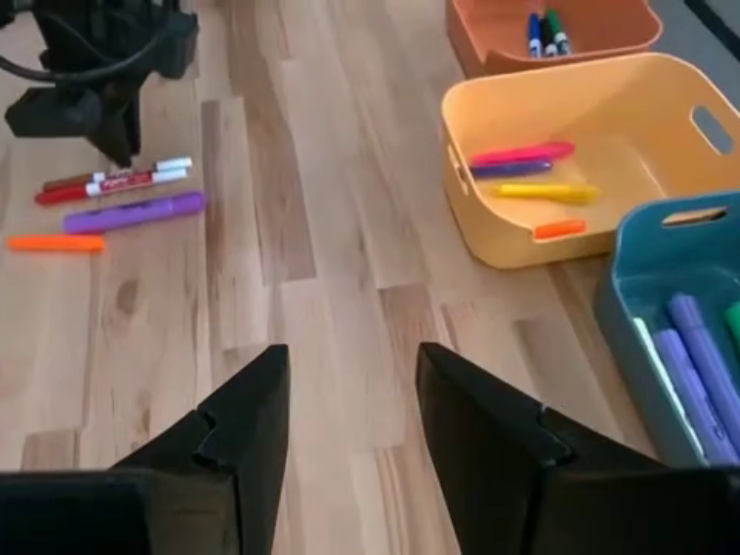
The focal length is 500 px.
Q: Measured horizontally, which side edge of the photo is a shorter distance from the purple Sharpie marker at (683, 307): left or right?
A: Right
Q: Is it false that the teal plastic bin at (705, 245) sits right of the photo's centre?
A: No
